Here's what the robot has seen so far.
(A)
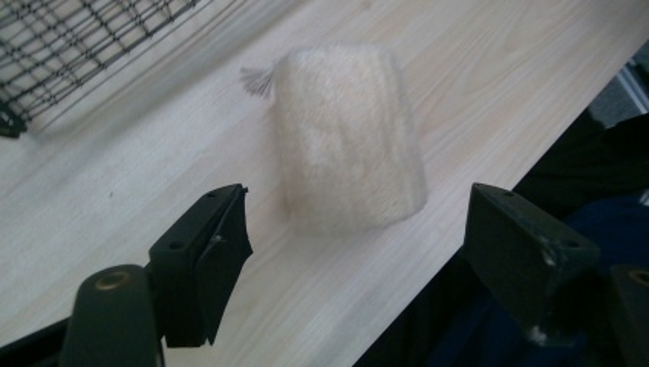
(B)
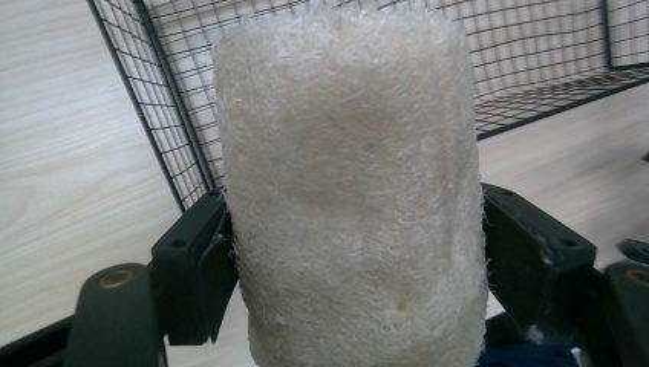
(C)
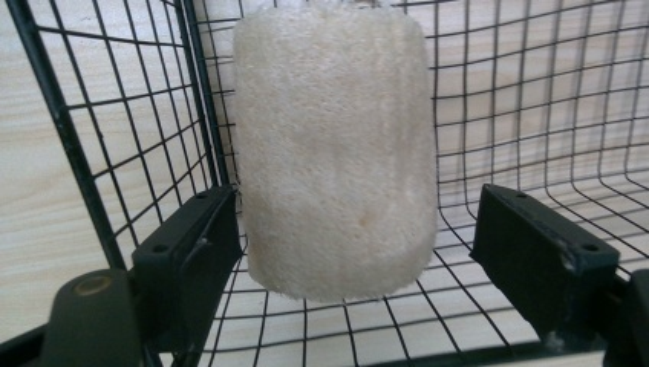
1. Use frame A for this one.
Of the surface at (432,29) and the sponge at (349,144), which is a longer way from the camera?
the surface at (432,29)
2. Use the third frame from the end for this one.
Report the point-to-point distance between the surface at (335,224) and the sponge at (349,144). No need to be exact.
3 centimeters
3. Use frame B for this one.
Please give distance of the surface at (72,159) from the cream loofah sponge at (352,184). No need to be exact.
25 centimeters
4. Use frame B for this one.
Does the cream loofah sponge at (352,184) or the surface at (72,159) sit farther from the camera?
the surface at (72,159)
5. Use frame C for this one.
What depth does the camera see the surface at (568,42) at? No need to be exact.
14 centimeters
